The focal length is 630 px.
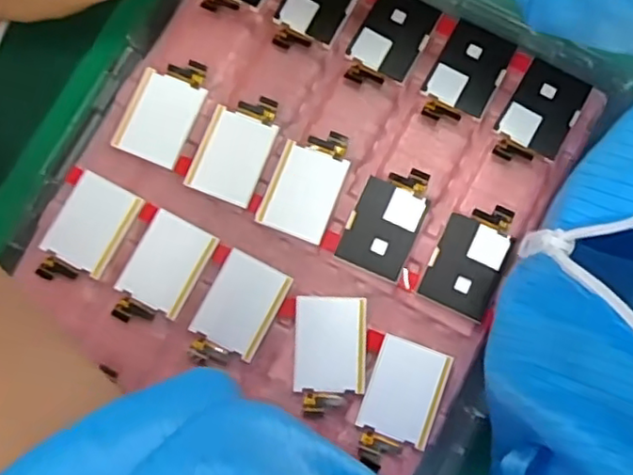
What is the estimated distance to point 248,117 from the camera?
328 mm

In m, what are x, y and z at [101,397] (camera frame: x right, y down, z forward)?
(-0.072, 0.054, 0.210)

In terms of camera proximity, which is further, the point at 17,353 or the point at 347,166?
the point at 347,166

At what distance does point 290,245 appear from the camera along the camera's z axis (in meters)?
0.32

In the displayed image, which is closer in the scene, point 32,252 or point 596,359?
point 596,359

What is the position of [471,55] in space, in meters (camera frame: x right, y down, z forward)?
(0.082, -0.096, 0.331)

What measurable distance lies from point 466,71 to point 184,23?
0.15 m

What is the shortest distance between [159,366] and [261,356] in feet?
0.16

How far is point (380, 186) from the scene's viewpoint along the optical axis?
1.050 ft

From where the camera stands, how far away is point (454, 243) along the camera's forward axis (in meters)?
0.32

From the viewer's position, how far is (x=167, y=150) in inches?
12.89

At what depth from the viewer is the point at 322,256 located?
1.059 ft

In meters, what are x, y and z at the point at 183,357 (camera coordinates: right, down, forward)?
(-0.065, 0.059, 0.306)

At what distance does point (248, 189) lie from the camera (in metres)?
0.33

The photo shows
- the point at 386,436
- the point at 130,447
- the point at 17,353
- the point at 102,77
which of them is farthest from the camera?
the point at 102,77

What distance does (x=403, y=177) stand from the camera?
32.2cm

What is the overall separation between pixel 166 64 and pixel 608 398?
261 millimetres

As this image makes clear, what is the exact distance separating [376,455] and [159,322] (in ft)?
0.41

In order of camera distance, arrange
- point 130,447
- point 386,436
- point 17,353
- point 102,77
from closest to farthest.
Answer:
point 130,447 → point 17,353 → point 386,436 → point 102,77

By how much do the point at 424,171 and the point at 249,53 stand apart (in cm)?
11.4

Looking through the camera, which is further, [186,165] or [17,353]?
[186,165]

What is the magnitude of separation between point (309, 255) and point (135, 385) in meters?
0.11

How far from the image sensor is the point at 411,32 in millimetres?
333
